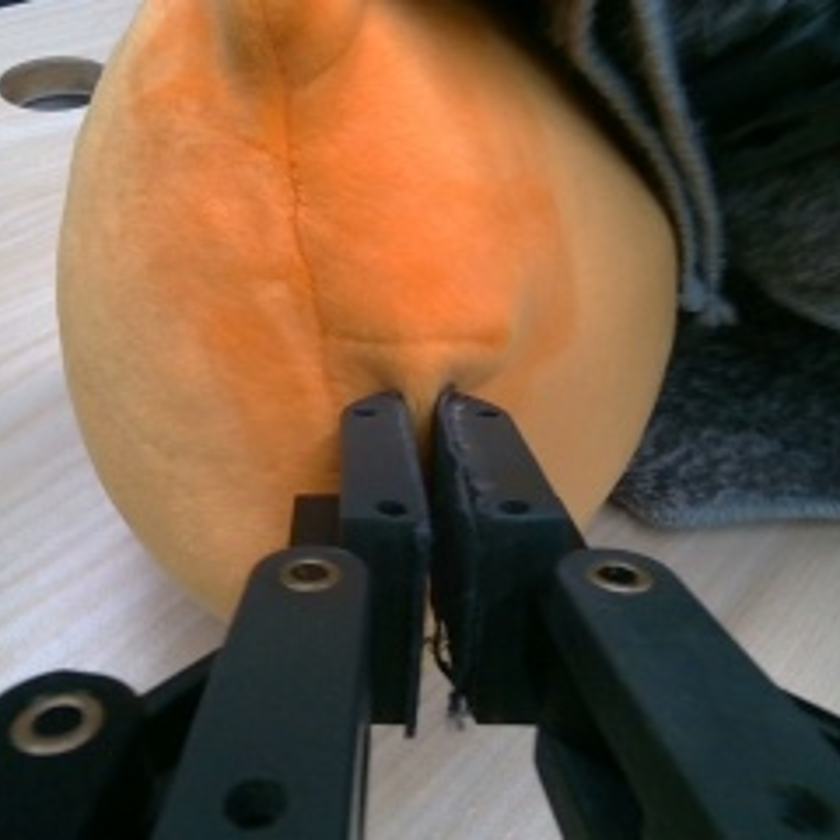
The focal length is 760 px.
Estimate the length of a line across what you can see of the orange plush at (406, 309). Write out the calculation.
Physical size ≈ 11.0 cm
Opposite edges: (57, 309), (673, 309)
Apparent size = 673 − 57 = 616 px
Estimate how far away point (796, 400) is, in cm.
22.4
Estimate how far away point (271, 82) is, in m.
0.098
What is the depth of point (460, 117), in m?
0.111
